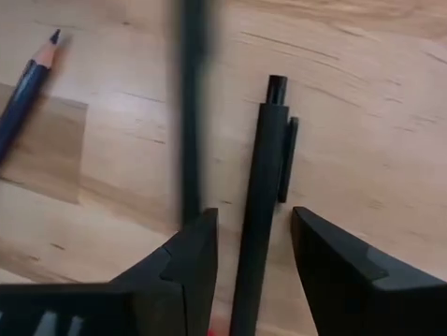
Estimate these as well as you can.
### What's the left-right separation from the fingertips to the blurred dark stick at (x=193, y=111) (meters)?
0.025 to the left

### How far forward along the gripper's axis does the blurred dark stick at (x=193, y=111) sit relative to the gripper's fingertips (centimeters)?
1.6

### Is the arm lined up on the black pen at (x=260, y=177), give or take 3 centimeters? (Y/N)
Y.

